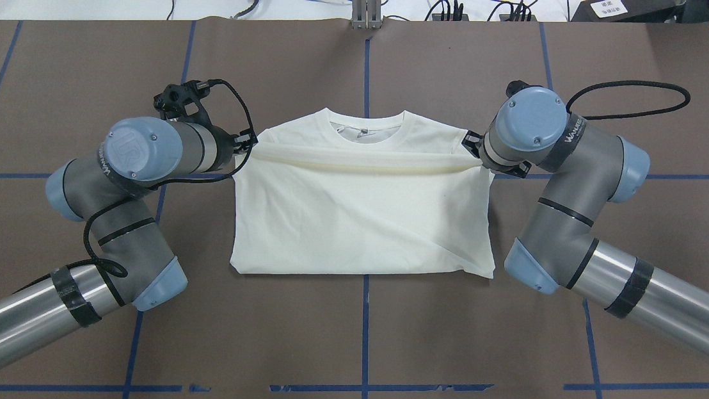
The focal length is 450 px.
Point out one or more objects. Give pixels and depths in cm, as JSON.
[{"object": "aluminium frame post", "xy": [366, 14], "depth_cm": 99.2}]
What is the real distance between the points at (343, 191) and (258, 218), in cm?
16.9
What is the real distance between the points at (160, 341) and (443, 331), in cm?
49.8
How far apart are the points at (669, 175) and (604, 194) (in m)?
0.473
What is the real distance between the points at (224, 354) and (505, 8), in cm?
108.5
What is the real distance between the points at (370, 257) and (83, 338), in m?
0.519
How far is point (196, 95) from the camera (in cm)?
67.7
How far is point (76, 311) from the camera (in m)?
0.551
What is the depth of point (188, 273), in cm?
82.3
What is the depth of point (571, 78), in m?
0.986
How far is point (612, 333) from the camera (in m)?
0.794
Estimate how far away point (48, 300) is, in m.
0.537
